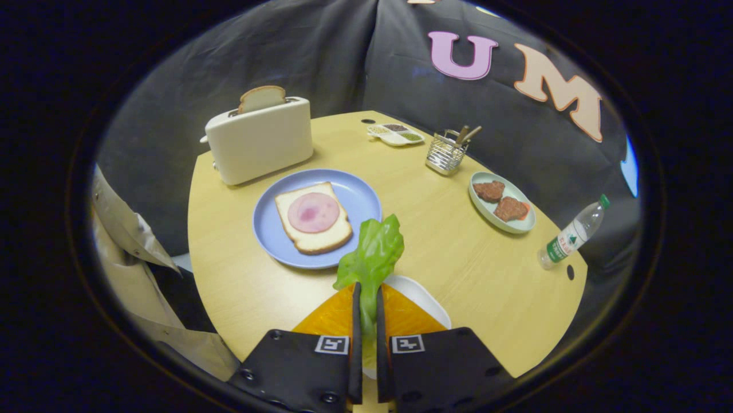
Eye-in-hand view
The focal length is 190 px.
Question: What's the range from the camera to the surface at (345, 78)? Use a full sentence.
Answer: The camera is separated from the surface at (345, 78) by 68.2 cm.

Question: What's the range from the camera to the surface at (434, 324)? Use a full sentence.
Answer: The camera is separated from the surface at (434, 324) by 8.3 cm.

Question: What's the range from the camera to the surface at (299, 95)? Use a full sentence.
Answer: The camera is separated from the surface at (299, 95) by 65.5 cm.

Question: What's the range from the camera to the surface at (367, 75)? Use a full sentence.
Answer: The camera is separated from the surface at (367, 75) by 69.1 cm.

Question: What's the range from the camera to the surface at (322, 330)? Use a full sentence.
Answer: The camera is separated from the surface at (322, 330) by 8.0 cm.

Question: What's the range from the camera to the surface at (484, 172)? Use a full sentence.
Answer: The camera is separated from the surface at (484, 172) by 42.7 cm.

